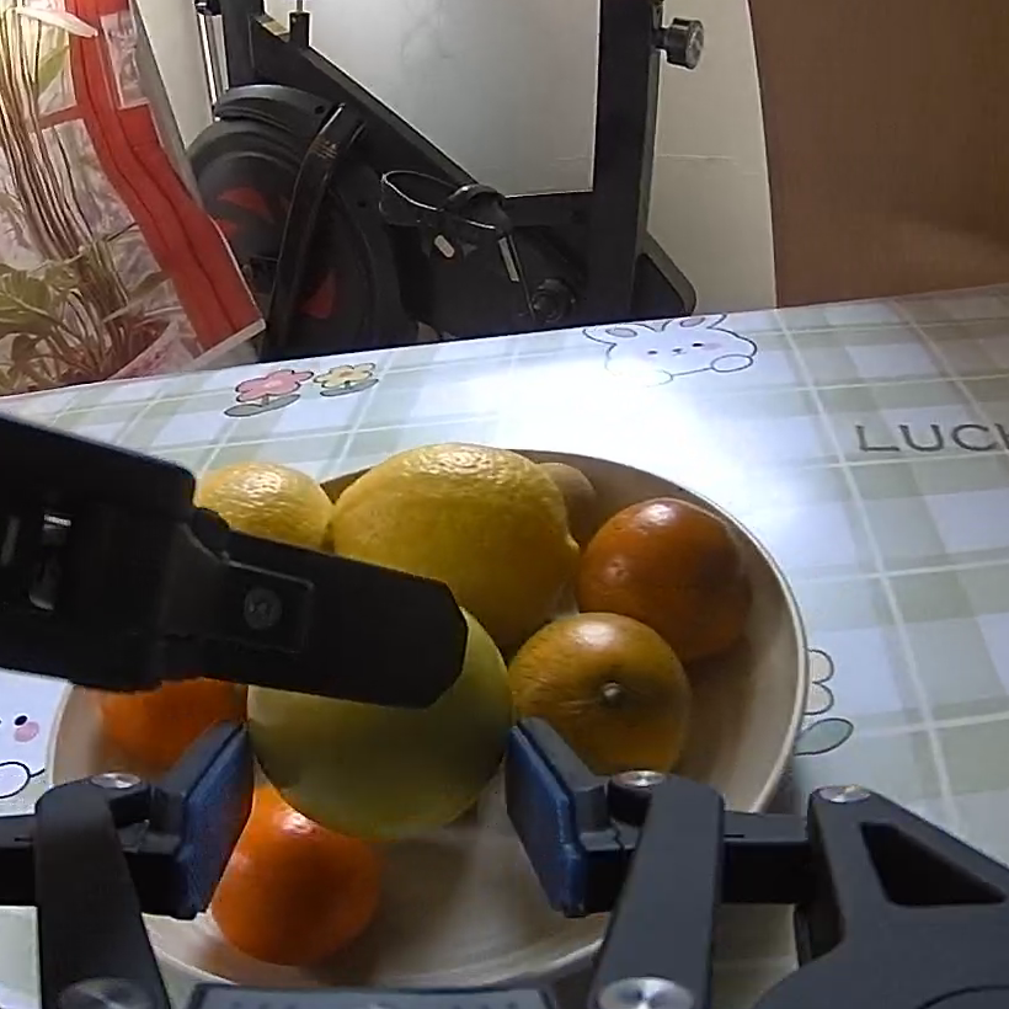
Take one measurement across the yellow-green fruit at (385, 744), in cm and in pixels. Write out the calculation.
True size ≈ 3.6 cm
Endpoints: (272, 782), (510, 704)
Size in pixels = √((510 - 272)² + (782 - 704)²) = 250 px
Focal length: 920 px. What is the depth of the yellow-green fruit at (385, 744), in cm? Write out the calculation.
Distance = focal length × true size / size in pixels = 920 × 3.6 / 250 = 13.2 cm
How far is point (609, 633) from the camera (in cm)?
18.5
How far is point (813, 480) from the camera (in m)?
0.283
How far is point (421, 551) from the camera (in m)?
0.223
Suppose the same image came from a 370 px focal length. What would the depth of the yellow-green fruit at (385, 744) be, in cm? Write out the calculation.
Distance = focal length × true size / size in pixels = 370 × 3.6 / 250 = 5.3 cm
